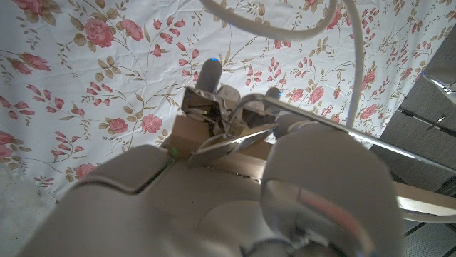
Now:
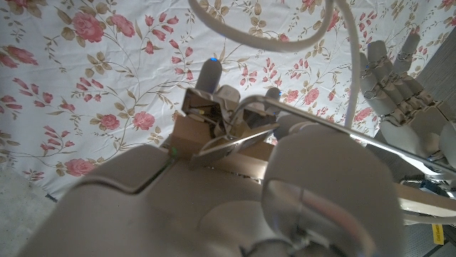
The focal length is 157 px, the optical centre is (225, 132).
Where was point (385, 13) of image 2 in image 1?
[387, 9]
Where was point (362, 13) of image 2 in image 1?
[364, 9]
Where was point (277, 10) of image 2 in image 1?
[280, 9]
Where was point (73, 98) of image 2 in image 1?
[83, 103]
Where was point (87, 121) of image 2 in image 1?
[97, 125]
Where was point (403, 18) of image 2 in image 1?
[405, 14]
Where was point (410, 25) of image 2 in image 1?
[413, 20]
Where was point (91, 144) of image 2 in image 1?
[100, 149]
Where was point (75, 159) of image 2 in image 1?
[85, 164]
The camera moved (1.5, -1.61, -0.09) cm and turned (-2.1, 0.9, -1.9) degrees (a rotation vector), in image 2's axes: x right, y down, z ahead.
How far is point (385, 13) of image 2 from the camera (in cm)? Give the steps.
Same point in image 1: (387, 9)
Lens distortion: small, but non-square pixels can throw off triangulation
Depth by eye ≈ 51.0 cm
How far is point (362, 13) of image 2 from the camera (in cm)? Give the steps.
Same point in image 1: (364, 9)
Lens distortion: small, but non-square pixels can throw off triangulation
Depth by eye ≈ 48.3 cm
